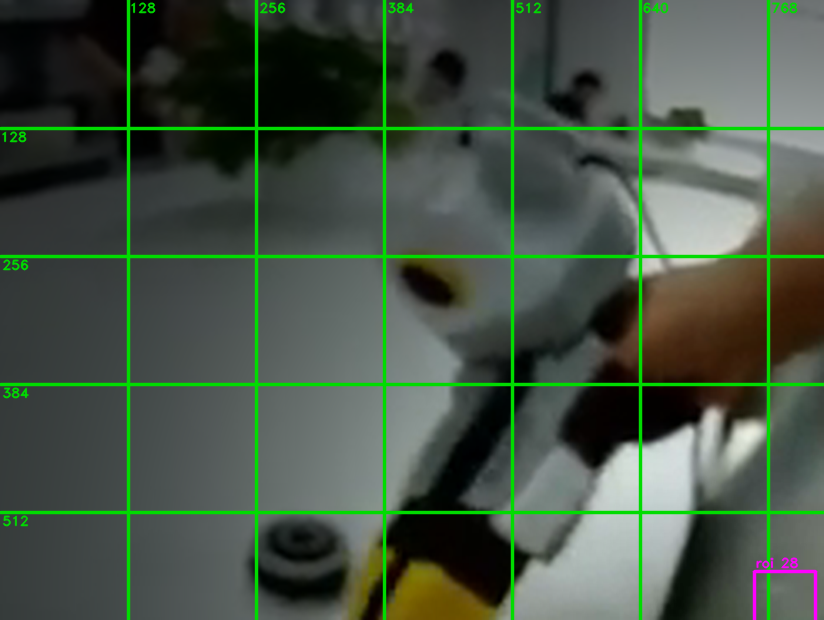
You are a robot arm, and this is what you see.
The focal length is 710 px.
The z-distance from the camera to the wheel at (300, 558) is 11.5 inches.
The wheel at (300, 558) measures 1.6 inches across.
